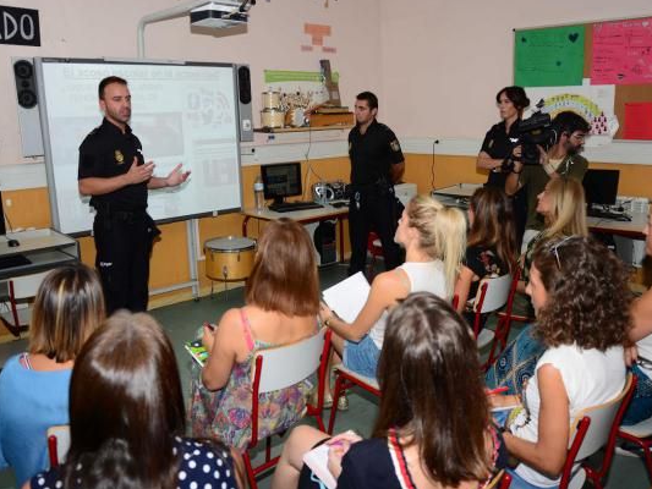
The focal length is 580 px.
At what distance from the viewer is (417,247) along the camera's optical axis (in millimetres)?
2396

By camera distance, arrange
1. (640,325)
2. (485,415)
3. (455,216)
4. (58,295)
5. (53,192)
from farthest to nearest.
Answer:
(53,192) → (455,216) → (640,325) → (58,295) → (485,415)

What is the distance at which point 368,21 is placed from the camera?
6132 mm

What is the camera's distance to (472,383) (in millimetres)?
1201

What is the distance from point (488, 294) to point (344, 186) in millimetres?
3082

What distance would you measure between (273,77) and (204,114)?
0.91 meters

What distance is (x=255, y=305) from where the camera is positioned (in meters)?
2.02

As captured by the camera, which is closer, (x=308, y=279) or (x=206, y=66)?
(x=308, y=279)

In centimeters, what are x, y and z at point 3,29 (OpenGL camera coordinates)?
(-208, 139, -378)

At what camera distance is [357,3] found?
6.00m

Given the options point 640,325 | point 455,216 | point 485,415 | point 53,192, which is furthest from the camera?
point 53,192

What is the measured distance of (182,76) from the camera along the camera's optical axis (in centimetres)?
455

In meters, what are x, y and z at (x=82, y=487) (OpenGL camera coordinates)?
(-0.43, -0.43, -1.02)

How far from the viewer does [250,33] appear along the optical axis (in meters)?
5.12

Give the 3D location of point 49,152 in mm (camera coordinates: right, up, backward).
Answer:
(-1854, 619, -3923)

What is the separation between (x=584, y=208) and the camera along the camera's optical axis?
10.1 feet

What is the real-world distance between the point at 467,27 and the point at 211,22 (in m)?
2.63

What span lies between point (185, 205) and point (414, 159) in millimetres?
2605

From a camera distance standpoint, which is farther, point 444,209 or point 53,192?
point 53,192

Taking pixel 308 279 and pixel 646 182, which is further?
pixel 646 182

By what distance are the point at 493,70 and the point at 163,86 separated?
9.65 feet

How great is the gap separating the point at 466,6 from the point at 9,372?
16.8ft

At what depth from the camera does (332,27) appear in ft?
19.0
